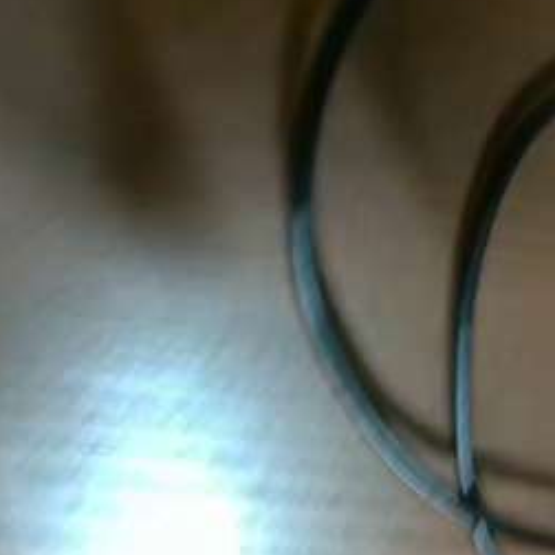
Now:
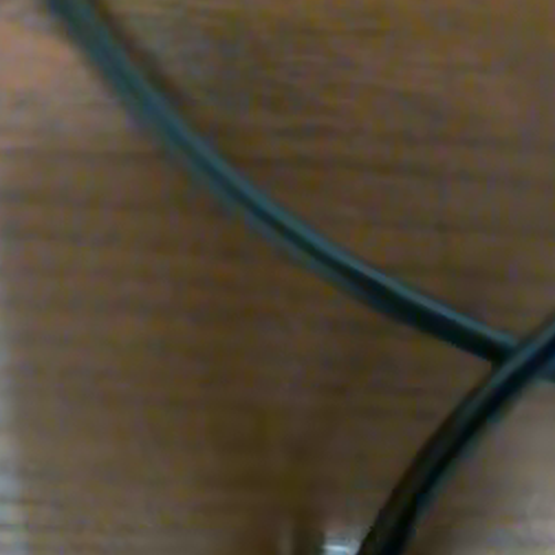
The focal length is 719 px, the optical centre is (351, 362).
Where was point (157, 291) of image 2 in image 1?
out of view
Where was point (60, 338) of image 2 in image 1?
out of view
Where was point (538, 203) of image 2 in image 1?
out of view
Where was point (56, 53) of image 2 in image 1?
out of view
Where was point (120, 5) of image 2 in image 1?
out of view
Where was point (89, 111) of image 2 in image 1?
out of view
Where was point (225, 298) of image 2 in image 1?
out of view
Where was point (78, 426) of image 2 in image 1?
out of view
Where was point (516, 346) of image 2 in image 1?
out of view
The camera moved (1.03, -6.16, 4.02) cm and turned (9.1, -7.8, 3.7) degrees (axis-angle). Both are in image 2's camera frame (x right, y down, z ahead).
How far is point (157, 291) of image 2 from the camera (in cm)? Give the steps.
Match in image 1: out of view, so can't triangulate
Estimated depth ~ 8.6 cm
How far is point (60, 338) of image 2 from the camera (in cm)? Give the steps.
Match in image 1: out of view, so can't triangulate
Estimated depth ~ 8.6 cm
